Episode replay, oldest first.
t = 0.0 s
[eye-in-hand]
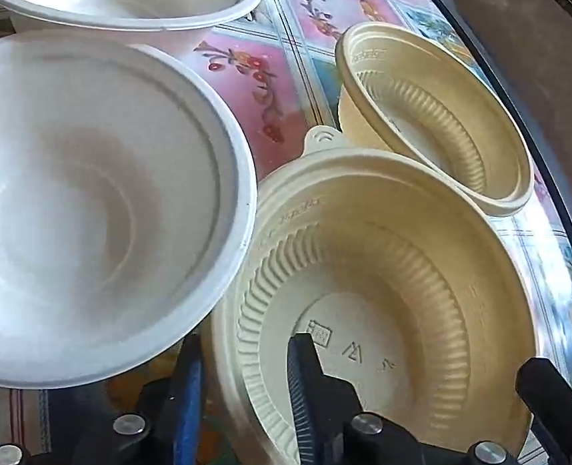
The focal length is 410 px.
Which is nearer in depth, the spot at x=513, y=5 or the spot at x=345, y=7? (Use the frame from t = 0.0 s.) the spot at x=345, y=7
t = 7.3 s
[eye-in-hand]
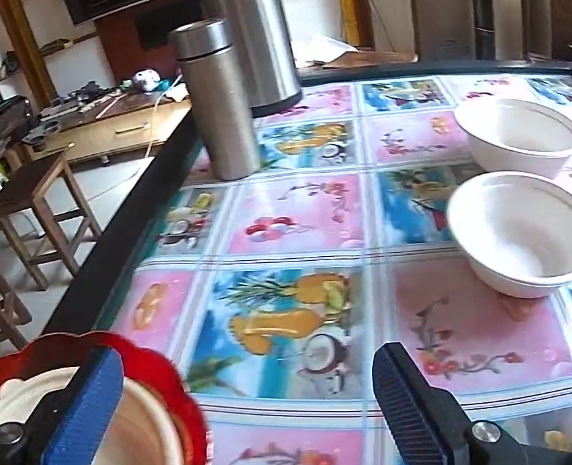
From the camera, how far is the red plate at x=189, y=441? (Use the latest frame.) 193 millimeters
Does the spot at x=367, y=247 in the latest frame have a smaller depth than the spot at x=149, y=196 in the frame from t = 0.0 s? no
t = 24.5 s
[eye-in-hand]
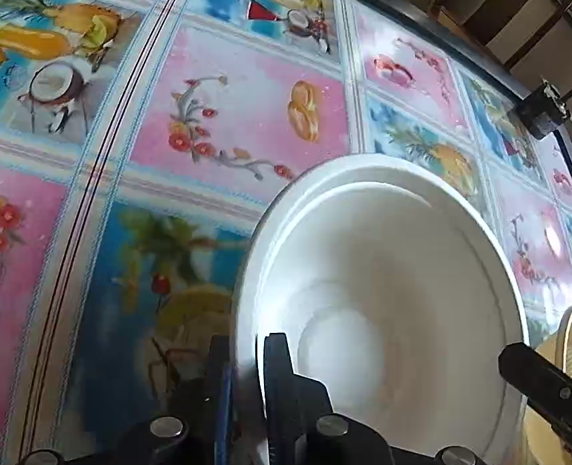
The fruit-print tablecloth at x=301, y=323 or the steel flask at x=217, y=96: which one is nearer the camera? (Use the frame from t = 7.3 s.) the fruit-print tablecloth
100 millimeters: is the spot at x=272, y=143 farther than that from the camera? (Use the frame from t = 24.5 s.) yes
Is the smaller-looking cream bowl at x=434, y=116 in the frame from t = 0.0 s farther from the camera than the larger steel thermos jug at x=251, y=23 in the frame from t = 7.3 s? no
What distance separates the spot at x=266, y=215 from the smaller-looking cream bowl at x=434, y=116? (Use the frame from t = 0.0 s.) 188 millimeters
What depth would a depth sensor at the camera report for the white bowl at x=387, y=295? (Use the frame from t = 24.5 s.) 186 millimeters
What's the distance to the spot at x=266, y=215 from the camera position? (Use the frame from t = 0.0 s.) 140 millimeters
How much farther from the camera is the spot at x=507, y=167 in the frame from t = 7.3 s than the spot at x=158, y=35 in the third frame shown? 119 millimeters
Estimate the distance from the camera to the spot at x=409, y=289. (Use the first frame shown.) 179 millimeters
